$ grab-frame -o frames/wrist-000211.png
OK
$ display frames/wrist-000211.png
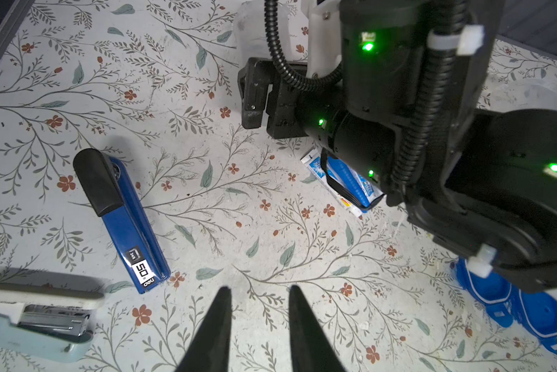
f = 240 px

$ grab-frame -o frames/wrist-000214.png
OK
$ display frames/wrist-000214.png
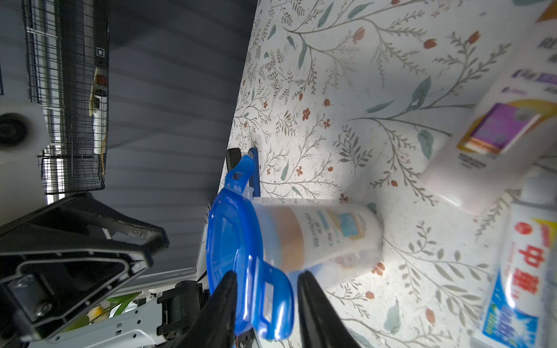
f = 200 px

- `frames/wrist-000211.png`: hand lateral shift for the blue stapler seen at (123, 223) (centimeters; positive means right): -13
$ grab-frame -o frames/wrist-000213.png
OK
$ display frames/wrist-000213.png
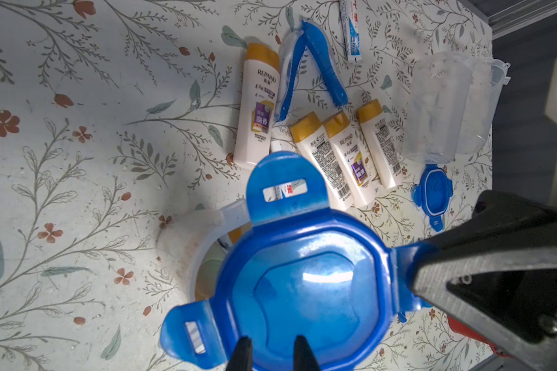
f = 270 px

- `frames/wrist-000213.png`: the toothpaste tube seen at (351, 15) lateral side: right
